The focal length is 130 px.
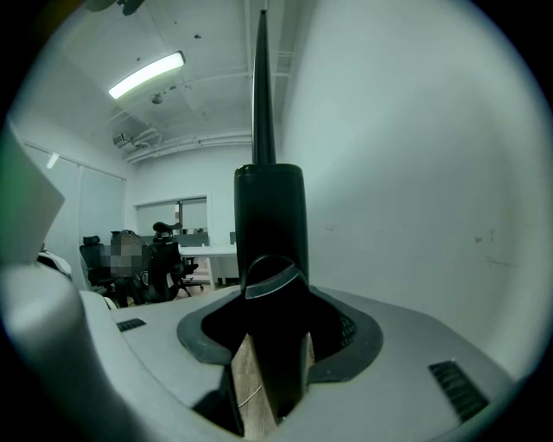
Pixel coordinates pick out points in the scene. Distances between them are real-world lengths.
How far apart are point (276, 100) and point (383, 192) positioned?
112.52 inches

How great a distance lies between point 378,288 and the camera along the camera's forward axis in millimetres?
401

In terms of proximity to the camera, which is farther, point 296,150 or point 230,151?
point 230,151

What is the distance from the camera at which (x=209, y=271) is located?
179.6 centimetres

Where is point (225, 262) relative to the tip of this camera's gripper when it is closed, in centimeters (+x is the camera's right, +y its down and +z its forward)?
(-104.2, 75.3, 231.1)

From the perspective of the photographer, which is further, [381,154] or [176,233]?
[176,233]

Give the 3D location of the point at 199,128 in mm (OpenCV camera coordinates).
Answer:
(-1861, -2199, 2416)

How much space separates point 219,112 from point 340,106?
291.9 cm

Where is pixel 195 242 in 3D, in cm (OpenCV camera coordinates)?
(-167.5, 42.4, 238.4)

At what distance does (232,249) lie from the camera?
6.563 ft

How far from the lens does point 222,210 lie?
8.105 ft

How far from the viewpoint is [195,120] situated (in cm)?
222.2

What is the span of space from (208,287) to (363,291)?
247.5 cm

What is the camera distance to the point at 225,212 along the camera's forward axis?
2.47 meters

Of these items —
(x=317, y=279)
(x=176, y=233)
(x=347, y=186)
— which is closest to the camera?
(x=347, y=186)

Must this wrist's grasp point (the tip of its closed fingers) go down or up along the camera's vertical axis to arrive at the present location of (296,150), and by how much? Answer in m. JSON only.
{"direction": "up", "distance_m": 0.915}

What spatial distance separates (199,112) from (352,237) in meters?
3.52

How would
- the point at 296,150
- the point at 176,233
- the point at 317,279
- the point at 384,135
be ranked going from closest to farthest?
the point at 384,135 → the point at 317,279 → the point at 296,150 → the point at 176,233

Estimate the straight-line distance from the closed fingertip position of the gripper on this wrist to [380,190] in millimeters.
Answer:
506

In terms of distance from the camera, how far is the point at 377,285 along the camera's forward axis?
41.2 cm

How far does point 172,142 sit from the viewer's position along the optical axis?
6.599ft

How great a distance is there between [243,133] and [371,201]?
252.5 cm

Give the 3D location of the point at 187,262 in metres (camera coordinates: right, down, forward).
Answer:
(-1.563, 0.714, 1.924)

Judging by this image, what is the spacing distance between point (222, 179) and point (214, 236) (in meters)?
1.17

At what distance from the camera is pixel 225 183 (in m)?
2.49

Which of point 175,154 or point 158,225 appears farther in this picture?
point 175,154

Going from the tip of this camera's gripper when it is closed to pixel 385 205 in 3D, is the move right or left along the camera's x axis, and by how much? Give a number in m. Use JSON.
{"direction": "right", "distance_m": 0.383}
